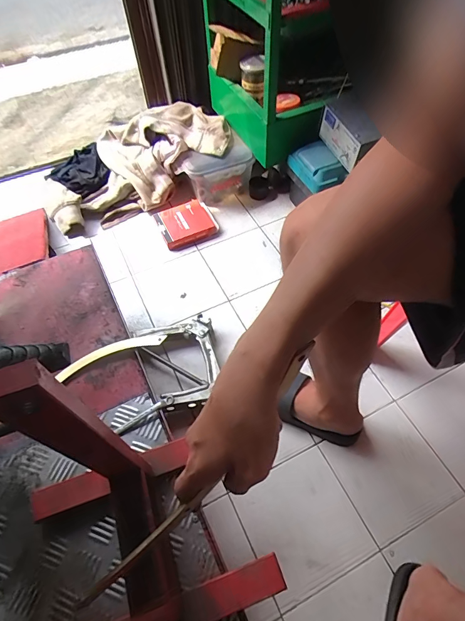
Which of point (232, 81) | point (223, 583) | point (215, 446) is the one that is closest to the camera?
point (215, 446)

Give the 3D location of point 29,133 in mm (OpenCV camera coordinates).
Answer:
(-736, -640, 1315)

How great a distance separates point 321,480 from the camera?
67.5cm

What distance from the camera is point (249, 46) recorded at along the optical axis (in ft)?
3.16

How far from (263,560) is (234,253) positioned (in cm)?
75.3

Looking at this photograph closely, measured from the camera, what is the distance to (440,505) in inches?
26.16

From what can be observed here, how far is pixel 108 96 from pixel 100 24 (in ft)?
1.52

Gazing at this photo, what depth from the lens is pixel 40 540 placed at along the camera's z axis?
498 millimetres

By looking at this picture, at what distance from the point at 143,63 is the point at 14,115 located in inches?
25.29

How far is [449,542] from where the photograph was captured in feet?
2.04

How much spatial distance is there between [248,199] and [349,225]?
878mm

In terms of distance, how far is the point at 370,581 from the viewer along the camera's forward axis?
1.978ft

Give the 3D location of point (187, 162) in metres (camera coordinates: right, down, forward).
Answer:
(-0.126, -0.409, 1.005)

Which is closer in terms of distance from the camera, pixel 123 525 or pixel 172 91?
pixel 123 525

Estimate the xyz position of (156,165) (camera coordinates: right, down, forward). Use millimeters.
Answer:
(-223, -426, 1064)

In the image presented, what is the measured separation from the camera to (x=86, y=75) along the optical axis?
1603 millimetres

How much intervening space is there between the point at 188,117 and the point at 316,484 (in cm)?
99.2

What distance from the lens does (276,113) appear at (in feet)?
2.99

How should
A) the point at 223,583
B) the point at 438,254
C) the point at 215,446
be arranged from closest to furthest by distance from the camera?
the point at 215,446 < the point at 438,254 < the point at 223,583

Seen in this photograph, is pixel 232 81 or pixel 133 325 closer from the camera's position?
pixel 133 325

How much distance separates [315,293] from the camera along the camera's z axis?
0.27 meters

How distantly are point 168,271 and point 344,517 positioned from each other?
706mm

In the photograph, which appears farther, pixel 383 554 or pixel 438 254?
pixel 383 554
